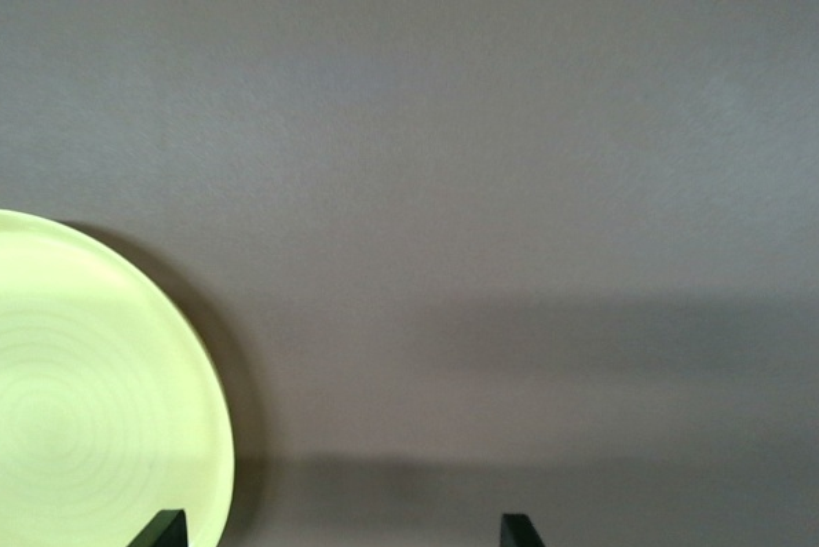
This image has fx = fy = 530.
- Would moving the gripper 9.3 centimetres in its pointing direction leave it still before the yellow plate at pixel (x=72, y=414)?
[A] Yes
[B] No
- [B]
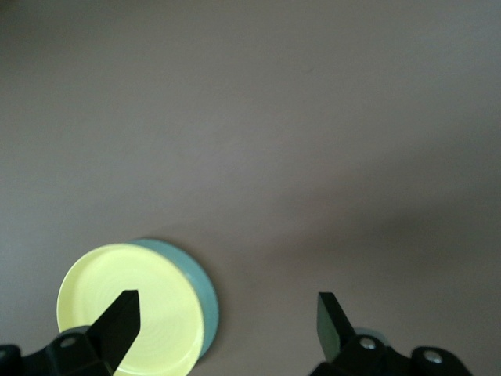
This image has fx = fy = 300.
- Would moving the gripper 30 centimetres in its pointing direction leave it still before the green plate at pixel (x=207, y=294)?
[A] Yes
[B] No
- [B]
